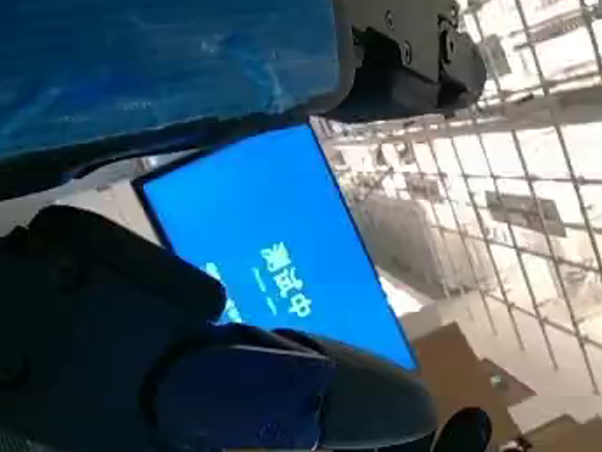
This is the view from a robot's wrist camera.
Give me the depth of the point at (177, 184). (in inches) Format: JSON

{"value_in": 53.0}

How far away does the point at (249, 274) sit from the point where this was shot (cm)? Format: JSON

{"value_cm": 136.7}

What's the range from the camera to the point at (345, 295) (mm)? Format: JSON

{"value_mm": 1416}

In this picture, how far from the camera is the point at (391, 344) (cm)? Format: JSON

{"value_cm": 143.4}

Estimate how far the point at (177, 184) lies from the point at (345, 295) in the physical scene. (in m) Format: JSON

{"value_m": 0.403}

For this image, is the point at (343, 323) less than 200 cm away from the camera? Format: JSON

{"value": true}

